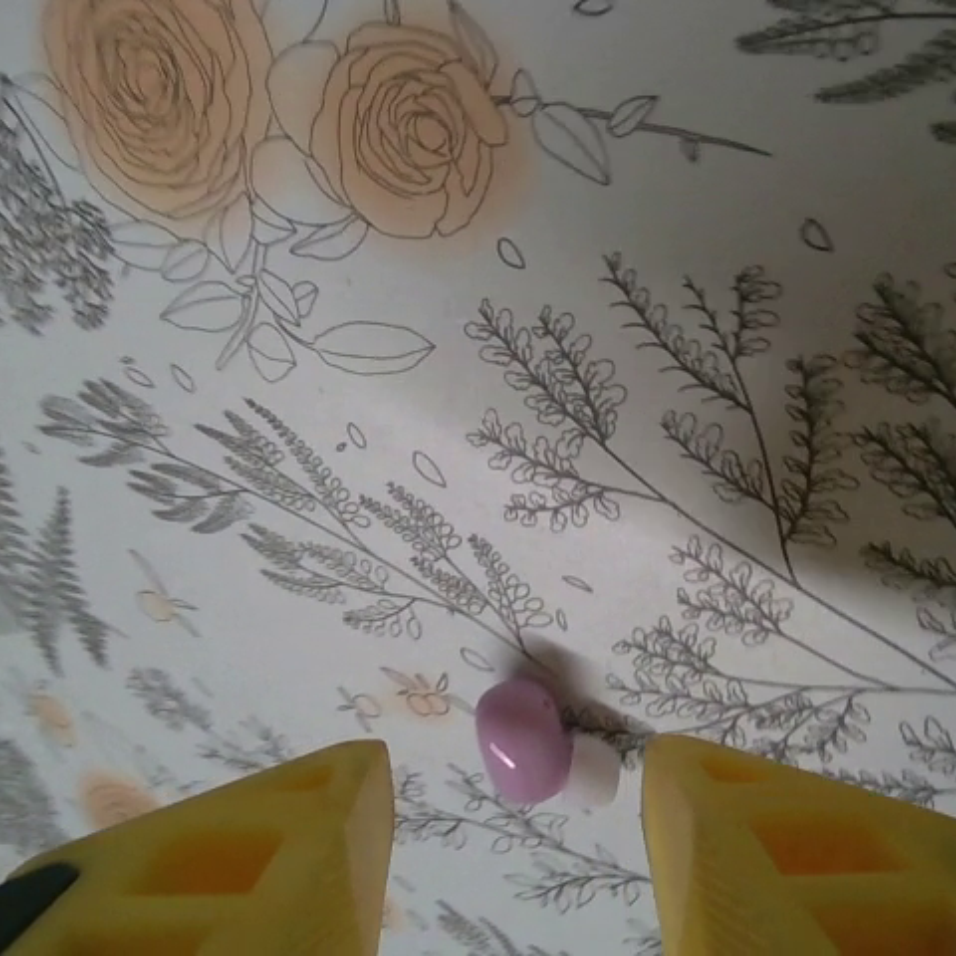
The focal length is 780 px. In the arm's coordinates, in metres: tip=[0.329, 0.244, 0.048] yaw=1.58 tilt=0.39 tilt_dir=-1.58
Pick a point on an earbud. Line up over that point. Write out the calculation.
Earbud: pixel (522, 737)
Spot straight below the gripper: (598, 615)
Error right in the picture ≈ -0.008 m
Error up in the picture ≈ -0.018 m
Picture right, in the arm's axes = (cos(yaw), sin(yaw)) = (cos(1.58), sin(1.58)) = (-0.009, 1.000)
Picture up, in the arm's axes = (-sin(yaw), cos(yaw)) = (-1.000, -0.009)
Move = error right × picture right + error up × picture up = -0.008 × (-0.009, 1.000) + (-0.018) × (-1.000, -0.009) = (0.018, -0.008) m
Target = tip + move = (0.329, 0.244) + (0.018, -0.008) = (0.347, 0.236) m
Length of the move = √(0.018² + (-0.008)²) = 0.01970 m
Lined up already (within 0.02 m)? 0.01970 < 0.02, so yes
